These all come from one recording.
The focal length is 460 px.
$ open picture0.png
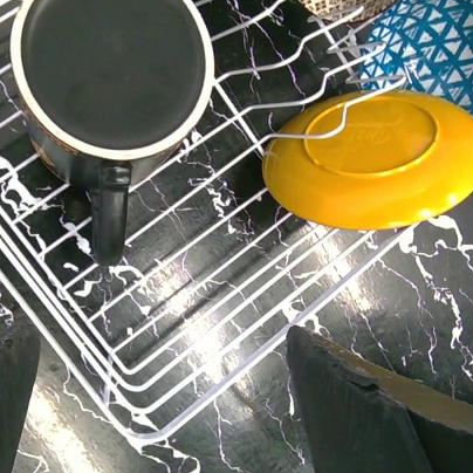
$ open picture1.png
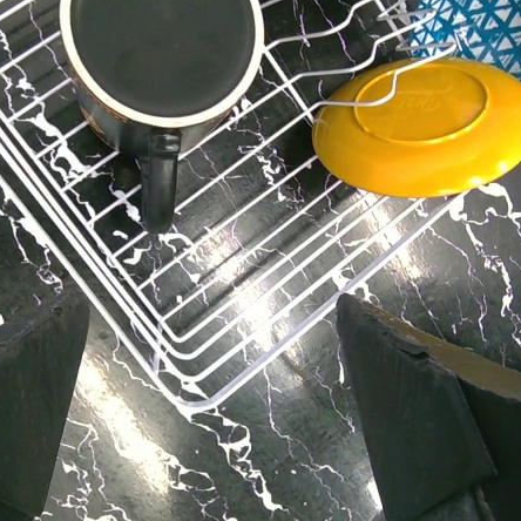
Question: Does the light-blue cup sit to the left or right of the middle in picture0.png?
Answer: Right

